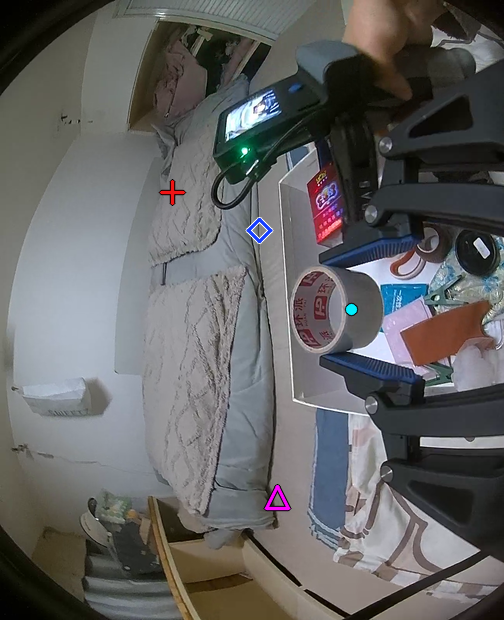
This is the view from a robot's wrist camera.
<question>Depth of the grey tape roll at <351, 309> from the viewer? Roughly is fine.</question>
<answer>About 99 millimetres</answer>
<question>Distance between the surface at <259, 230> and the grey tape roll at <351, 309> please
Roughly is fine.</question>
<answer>About 633 millimetres</answer>
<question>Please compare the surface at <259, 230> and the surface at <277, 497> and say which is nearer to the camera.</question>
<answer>The surface at <277, 497></answer>
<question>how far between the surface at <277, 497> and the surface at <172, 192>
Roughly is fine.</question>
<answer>About 1053 millimetres</answer>
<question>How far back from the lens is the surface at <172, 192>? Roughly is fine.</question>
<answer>About 782 millimetres</answer>
